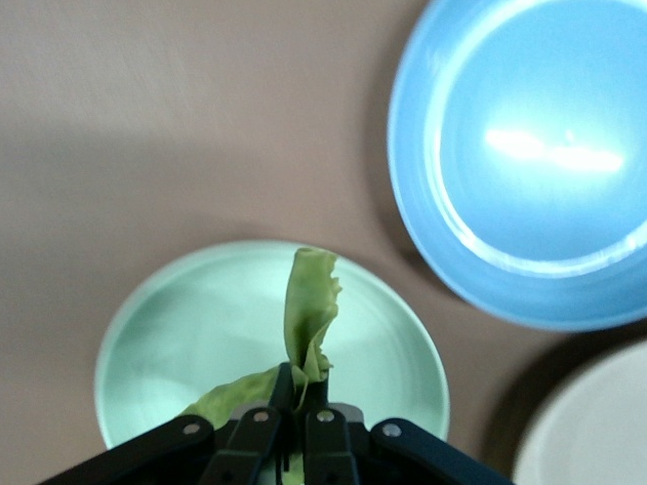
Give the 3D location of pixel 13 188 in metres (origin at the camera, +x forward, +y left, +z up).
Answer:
(0.224, 0.174, 0.031)

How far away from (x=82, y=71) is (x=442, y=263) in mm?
215

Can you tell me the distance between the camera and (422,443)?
104mm

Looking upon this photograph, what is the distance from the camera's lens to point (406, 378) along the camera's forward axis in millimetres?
225

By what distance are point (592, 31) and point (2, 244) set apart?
13.29 inches

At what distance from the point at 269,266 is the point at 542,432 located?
191 millimetres

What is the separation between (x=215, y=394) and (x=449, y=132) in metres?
0.17

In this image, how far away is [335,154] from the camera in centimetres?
21.8

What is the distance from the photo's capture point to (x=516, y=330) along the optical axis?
0.775ft

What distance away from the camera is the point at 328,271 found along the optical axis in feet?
0.47

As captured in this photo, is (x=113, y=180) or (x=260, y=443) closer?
(x=260, y=443)

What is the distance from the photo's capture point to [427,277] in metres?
0.23

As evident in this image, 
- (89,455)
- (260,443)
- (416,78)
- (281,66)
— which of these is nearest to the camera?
(260,443)

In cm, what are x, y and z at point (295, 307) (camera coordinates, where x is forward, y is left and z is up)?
(14.3, 1.0, -2.3)

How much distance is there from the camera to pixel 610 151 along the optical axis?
0.21m

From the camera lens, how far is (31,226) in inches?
8.99

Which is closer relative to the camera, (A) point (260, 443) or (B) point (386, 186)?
(A) point (260, 443)

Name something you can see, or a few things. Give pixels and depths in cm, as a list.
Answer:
- mint green plate (182, 315): 22.3 cm
- blue plate (530, 152): 20.8 cm
- beige-pink plate (601, 429): 24.5 cm
- wrinkly green lettuce (310, 306): 14.3 cm
